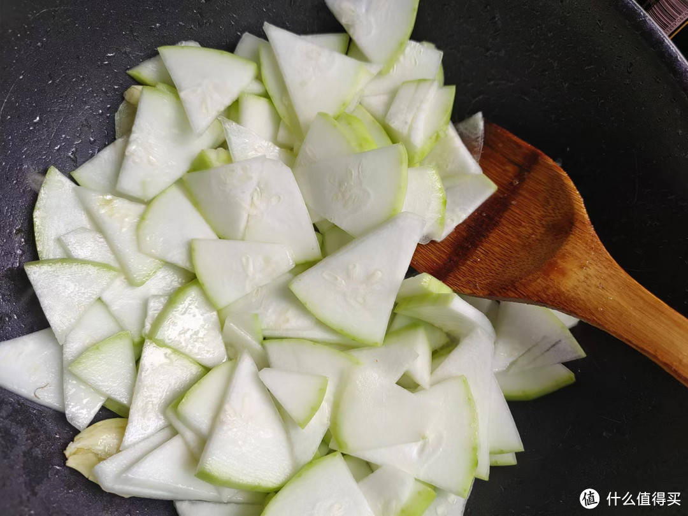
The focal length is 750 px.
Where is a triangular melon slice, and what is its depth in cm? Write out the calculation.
Position in the image: (478, 383)
Endpoints: (467, 335), (487, 480)
Apparent size = √((487 − 467)² + (480 − 335)²) = 146 px
True size ≈ 6.0 cm
Depth = focal length × true size / apparent size = 750 × 6.0 / 146 = 30.8 cm
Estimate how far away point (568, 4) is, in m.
0.314
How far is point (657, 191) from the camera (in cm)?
31.5
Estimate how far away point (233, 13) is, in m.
0.333
